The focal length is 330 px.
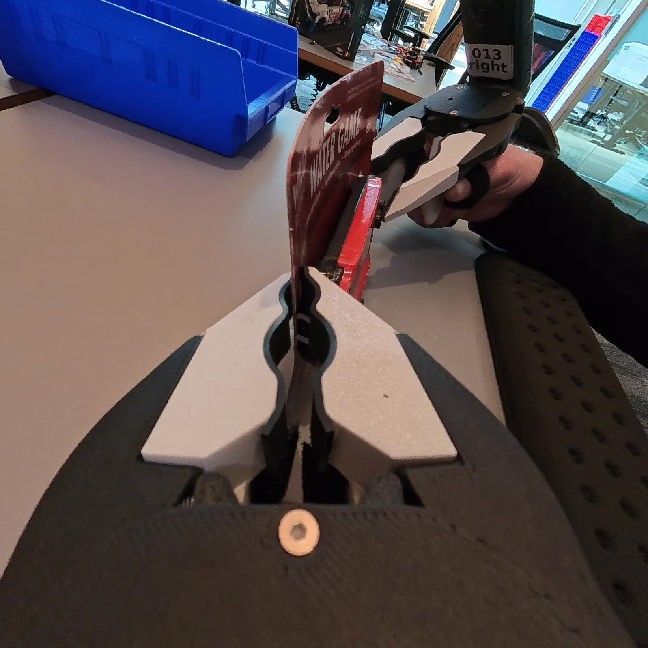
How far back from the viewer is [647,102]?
3.474 m

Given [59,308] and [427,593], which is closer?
[427,593]

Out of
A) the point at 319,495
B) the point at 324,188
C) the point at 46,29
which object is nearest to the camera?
the point at 324,188

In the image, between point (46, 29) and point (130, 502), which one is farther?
point (46, 29)

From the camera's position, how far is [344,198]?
0.194m

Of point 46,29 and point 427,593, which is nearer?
point 427,593

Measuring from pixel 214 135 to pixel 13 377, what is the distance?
0.294 m

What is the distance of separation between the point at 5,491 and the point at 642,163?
5.440m

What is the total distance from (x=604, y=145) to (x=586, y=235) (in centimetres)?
493.6

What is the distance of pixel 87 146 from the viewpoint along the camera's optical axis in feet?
0.950

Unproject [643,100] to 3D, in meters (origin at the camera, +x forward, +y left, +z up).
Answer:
(3.466, -3.217, 2.291)

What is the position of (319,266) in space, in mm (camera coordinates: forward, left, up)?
(164, 4, 29)

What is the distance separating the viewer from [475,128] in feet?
0.873

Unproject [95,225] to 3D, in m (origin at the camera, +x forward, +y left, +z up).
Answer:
(0.233, 0.176, 0.075)

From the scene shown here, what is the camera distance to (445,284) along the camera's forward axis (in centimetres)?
32.7

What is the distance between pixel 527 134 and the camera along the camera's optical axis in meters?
0.457

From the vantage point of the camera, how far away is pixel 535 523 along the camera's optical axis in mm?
59

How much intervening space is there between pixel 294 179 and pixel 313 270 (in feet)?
0.111

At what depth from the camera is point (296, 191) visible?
0.367ft

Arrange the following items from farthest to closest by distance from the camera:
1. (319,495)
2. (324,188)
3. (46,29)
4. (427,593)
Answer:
(46,29), (319,495), (324,188), (427,593)

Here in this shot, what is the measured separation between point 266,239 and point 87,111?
0.868ft

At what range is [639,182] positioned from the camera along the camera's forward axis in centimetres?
376.2

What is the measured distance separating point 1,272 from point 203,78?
24.3 centimetres
